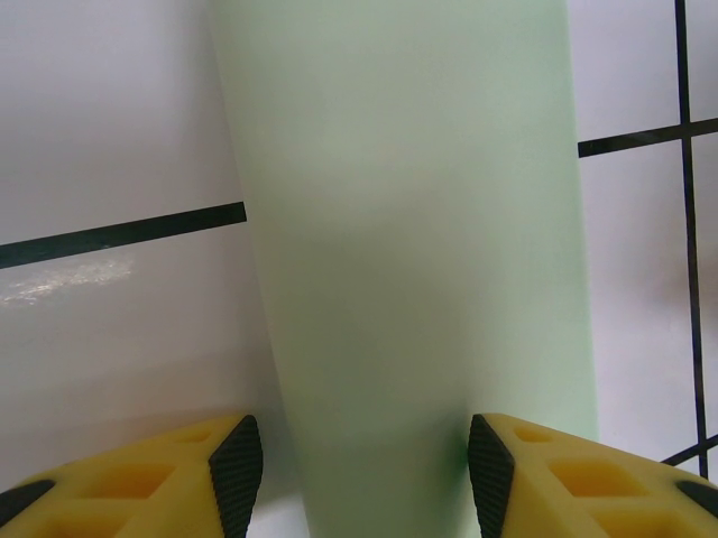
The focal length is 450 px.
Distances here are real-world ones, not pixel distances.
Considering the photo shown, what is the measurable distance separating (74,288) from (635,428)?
0.495ft

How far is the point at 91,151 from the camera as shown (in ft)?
0.258

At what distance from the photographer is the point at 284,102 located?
0.283 ft

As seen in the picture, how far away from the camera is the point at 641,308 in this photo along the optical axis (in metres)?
0.127

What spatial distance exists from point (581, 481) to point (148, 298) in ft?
0.269

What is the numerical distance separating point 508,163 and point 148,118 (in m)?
0.079

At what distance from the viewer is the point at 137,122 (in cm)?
8.0

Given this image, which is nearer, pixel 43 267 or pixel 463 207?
pixel 43 267

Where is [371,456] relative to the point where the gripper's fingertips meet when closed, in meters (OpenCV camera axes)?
(0.002, 0.008, 0.007)

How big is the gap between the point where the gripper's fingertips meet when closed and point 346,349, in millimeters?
18

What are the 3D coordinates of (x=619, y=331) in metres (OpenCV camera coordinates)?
(0.075, 0.017, 0.125)

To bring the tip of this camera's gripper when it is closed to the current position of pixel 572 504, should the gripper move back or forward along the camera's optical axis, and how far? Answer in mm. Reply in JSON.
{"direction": "back", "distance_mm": 37}

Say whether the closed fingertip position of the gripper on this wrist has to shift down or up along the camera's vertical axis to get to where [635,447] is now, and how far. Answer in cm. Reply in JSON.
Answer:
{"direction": "down", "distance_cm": 1.9}

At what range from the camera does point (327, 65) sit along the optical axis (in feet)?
0.288

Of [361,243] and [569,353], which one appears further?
[569,353]

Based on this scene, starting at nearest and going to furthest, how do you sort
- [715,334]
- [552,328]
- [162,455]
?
[162,455] → [552,328] → [715,334]

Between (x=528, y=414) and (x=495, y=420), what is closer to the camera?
(x=495, y=420)

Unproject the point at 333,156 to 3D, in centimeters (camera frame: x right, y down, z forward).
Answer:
(-0.5, -2.3, 9.0)

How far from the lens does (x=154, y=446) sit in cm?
7.4

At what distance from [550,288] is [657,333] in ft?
0.143

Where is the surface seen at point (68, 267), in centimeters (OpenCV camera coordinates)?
(-5.2, -0.1, 7.9)

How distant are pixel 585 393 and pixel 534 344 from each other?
0.024 meters

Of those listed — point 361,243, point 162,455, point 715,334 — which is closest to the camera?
point 162,455

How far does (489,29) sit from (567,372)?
0.089 meters

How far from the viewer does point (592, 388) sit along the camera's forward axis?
0.124m

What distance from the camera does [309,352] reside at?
93mm

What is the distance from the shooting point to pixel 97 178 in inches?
3.12
